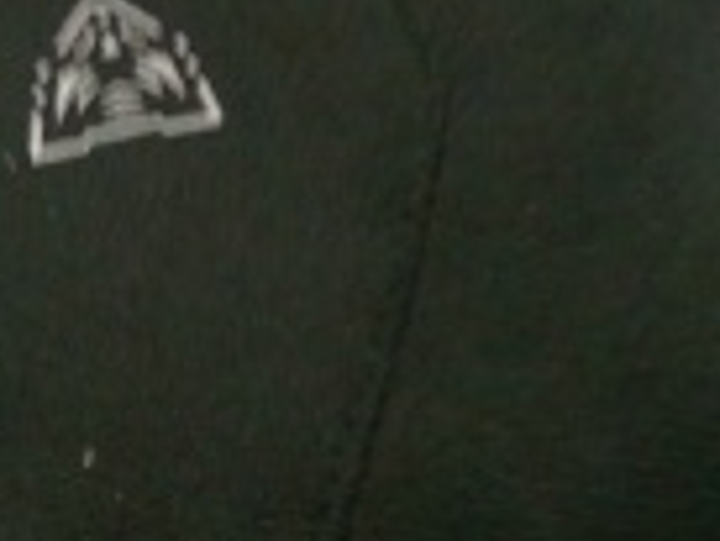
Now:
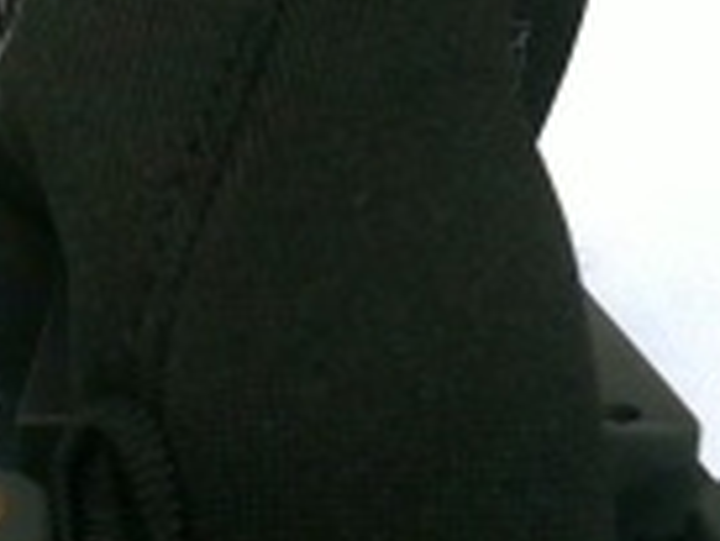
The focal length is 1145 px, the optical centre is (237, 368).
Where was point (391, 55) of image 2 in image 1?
moved
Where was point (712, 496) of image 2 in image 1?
on the gripper
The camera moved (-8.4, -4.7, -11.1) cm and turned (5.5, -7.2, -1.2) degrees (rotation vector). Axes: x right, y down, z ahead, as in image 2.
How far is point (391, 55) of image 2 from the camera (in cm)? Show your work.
In image 1: it moved, so can't triangulate
Estimated depth ≈ 7.9 cm
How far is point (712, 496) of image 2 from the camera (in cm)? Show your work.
In image 1: it moves with the camera, so can't triangulate
Estimated depth ≈ 7.9 cm
